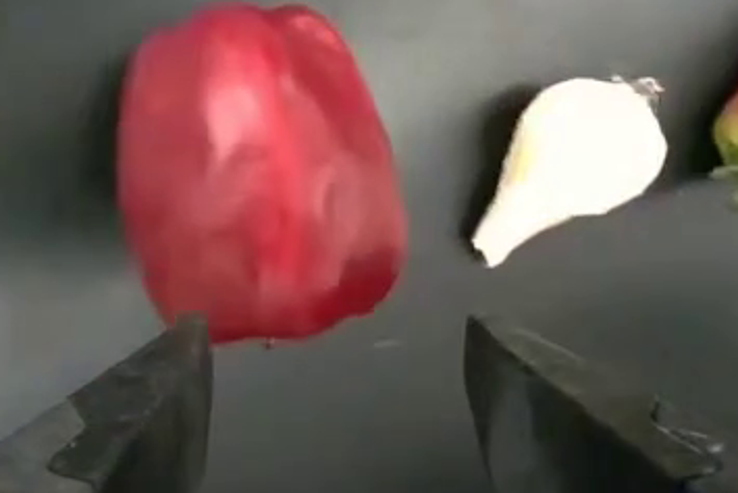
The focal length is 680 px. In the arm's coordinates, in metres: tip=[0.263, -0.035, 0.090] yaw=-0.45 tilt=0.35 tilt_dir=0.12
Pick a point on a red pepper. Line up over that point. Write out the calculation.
Red pepper: pixel (258, 184)
Going straight down, the gripper lands at: (283, 292)
Offset right in the image ≈ -0.004 m
Offset up in the image ≈ 0.022 m
Image right, in the arm's axes = (cos(yaw), sin(yaw)) = (cos(-0.45), sin(-0.45)) = (0.900, -0.435)
Image up, in the arm's axes = (-sin(yaw), cos(yaw)) = (0.435, 0.900)
Move = offset right × image right + offset up × image up = -0.004 × (0.900, -0.435) + 0.022 × (0.435, 0.900) = (0.006, 0.022) m
New position = tip + move = (0.263, -0.035) + (0.006, 0.022) = (0.269, -0.013) m
Length of the move = √(0.006² + 0.022²) = 0.023 m
Lined up before the move (within 0.02 m)? 0.023 ≥ 0.02, so no
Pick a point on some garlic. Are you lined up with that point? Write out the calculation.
Garlic: pixel (587, 154)
Going straight down, the gripper lands at: (283, 292)
Offset right in the image ≈ 0.101 m
Offset up in the image ≈ 0.024 m
Image right, in the arm's axes = (cos(yaw), sin(yaw)) = (cos(-0.45), sin(-0.45)) = (0.900, -0.435)
Image up, in the arm's axes = (-sin(yaw), cos(yaw)) = (0.435, 0.900)
Move = offset right × image right + offset up × image up = 0.101 × (0.900, -0.435) + 0.024 × (0.435, 0.900) = (0.101, -0.022) m
New position = tip + move = (0.263, -0.035) + (0.101, -0.022) = (0.364, -0.057) m
Length of the move = √(0.101² + (-0.022)²) = 0.103 m
Lined up (within 0.02 m)? 0.103 ≥ 0.02, so no
